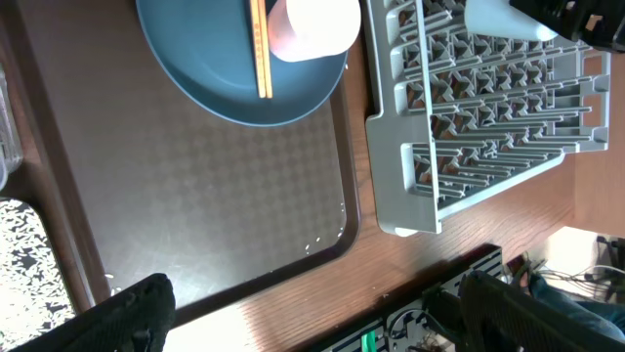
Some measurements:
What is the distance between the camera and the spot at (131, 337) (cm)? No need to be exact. It's 8 centimeters away.
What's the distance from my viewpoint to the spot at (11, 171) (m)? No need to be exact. I'd estimate 0.23 meters.
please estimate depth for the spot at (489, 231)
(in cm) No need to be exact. About 60 centimeters.
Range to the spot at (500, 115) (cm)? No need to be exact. The depth is 55 centimeters.
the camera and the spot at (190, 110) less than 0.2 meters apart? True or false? False.
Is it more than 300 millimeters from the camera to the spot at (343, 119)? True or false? True.
